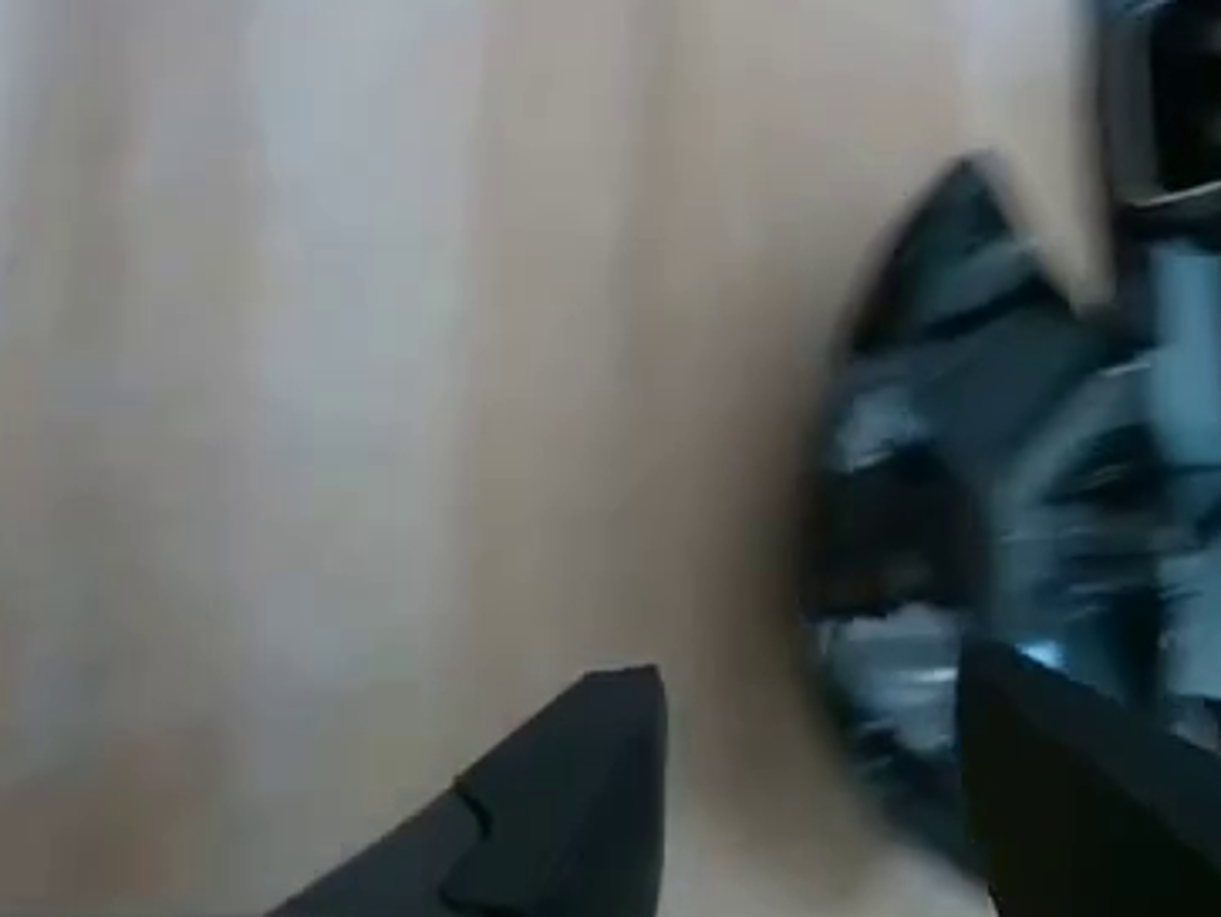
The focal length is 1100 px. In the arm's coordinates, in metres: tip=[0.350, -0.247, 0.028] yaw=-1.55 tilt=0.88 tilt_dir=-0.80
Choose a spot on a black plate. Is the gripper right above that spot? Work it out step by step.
Black plate: pixel (942, 514)
Spot straight below the gripper: (619, 687)
Offset right in the picture ≈ 0.030 m
Offset up in the picture ≈ 0.020 m
Picture right, in the arm's axes = (cos(yaw), sin(yaw)) = (cos(-1.55), sin(-1.55)) = (0.021, -1.000)
Picture up, in the arm's axes = (-sin(yaw), cos(yaw)) = (1.000, 0.021)
Move = offset right × picture right + offset up × picture up = 0.030 × (0.021, -1.000) + 0.020 × (1.000, 0.021) = (0.021, -0.030) m
Target = tip + move = (0.350, -0.247) + (0.021, -0.030) = (0.371, -0.277) m
Length of the move = √(0.021² + (-0.030)²) = 0.037 m
Lined up (within 0.02 m)? 0.037 ≥ 0.02, so no
